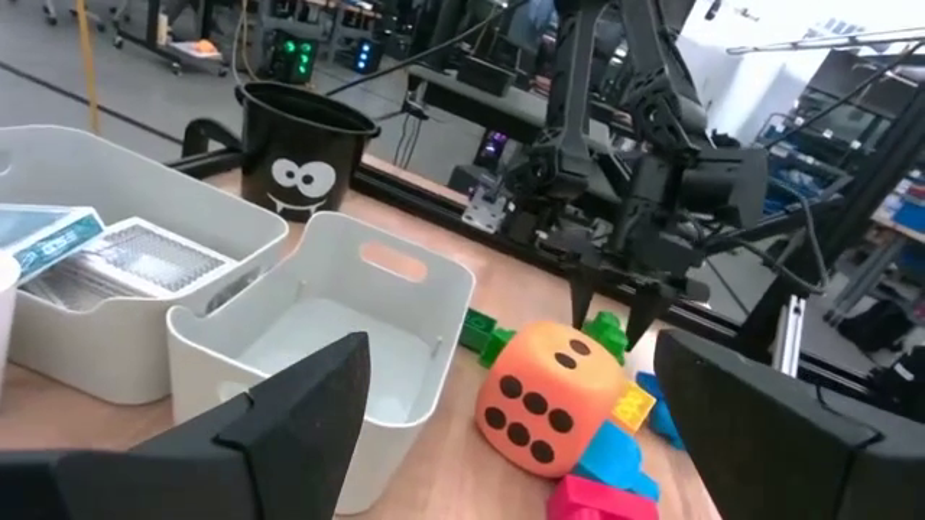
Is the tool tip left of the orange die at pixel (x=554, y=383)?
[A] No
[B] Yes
B
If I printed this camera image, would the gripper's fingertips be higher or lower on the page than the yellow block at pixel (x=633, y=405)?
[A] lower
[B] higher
B
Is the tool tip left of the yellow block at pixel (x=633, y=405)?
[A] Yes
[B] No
A
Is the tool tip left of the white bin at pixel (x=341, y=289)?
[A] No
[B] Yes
A
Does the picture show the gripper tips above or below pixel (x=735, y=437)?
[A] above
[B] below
A
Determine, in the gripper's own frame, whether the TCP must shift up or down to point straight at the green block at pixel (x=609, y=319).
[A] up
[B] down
B
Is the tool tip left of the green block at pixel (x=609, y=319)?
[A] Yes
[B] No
A
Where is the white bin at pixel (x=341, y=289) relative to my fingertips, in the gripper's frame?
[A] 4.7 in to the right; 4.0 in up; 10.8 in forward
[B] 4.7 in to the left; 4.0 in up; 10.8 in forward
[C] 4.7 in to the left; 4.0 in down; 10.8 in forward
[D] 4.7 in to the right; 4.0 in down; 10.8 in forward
C
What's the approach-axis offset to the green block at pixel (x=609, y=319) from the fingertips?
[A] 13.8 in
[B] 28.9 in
A
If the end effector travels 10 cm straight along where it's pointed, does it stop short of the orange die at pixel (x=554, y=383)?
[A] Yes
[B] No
A
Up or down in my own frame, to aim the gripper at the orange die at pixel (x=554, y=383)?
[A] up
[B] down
B
